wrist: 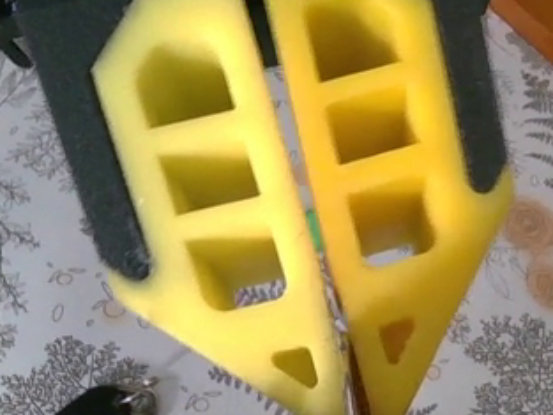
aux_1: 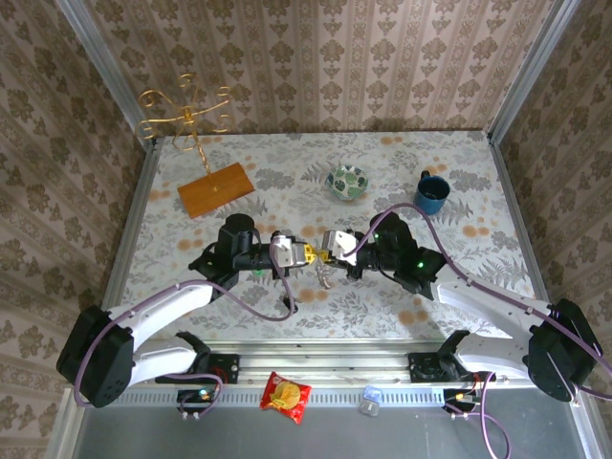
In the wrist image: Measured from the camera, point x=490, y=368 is 31.5 centimetres away.
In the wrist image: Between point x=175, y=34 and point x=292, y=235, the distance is 2.9 centimetres.
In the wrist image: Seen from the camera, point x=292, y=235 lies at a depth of 8.7 centimetres.
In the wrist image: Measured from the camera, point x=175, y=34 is 8.7 centimetres away.
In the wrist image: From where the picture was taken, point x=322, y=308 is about 8.8 centimetres away.
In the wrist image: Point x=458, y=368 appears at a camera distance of 31.3 centimetres.
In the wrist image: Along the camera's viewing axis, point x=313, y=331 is 8.8 centimetres out.
